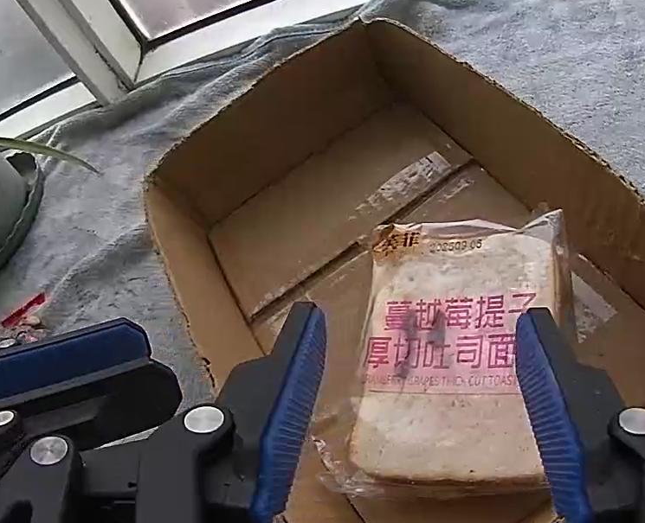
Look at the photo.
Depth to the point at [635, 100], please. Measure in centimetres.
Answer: The camera sees the point at [635, 100] at a depth of 25.4 cm.
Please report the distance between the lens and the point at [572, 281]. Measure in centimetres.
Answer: Seen from the camera, the point at [572, 281] lies at a depth of 22.0 cm.
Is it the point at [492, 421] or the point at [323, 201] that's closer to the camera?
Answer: Between the point at [492, 421] and the point at [323, 201], the one that comes first in depth is the point at [492, 421].
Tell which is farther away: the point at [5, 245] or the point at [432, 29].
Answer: When the point at [5, 245] and the point at [432, 29] are compared by camera distance, the farther is the point at [5, 245].
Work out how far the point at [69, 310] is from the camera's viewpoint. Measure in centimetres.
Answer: Along the camera's viewing axis, the point at [69, 310] is 35.8 cm out.
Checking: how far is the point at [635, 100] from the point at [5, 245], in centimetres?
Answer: The distance from the point at [635, 100] to the point at [5, 245] is 49.5 cm.
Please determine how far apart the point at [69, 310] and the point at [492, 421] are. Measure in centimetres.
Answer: The point at [69, 310] and the point at [492, 421] are 30.3 cm apart.
